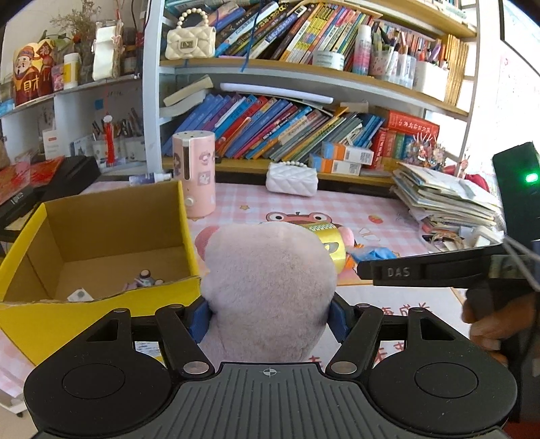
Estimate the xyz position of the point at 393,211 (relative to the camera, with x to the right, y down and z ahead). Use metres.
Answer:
(0.321, -0.057, 0.608)

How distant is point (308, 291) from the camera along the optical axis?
11.1 cm

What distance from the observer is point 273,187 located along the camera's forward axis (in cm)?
59.9

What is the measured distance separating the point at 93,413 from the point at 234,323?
0.08 metres

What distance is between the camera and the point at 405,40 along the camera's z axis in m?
0.46

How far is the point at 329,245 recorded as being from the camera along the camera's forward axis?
324 millimetres

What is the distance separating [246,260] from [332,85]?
0.86 m

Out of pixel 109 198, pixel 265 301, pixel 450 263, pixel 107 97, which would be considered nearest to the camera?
pixel 265 301

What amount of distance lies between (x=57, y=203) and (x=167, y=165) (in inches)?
15.57

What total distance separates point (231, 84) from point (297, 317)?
0.62 m

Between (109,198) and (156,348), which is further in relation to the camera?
(109,198)

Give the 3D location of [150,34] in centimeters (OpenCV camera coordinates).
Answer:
(-29.8, -48.9, 41.9)

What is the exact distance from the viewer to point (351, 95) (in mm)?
767

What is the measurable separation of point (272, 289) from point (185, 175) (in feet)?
1.25

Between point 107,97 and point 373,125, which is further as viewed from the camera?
point 107,97

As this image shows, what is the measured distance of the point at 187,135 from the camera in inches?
16.49

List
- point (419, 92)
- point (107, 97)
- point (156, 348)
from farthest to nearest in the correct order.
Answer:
point (107, 97) → point (419, 92) → point (156, 348)

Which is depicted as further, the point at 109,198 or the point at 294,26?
the point at 294,26

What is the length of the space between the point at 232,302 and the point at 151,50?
0.65 metres

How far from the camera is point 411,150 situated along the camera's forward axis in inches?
26.08

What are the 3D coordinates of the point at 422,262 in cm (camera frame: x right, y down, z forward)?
(9.9, 1.9, 14.2)

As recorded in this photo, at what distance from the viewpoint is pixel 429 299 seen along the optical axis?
34.5cm

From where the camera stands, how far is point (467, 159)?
609 mm
